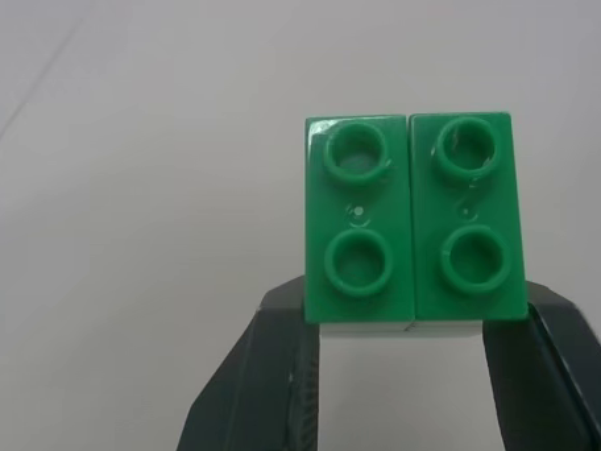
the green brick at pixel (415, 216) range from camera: 77 millimeters
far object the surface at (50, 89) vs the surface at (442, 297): The surface at (50, 89)
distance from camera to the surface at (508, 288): 71 millimeters
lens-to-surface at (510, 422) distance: 80 millimeters
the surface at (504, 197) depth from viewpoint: 76 millimeters
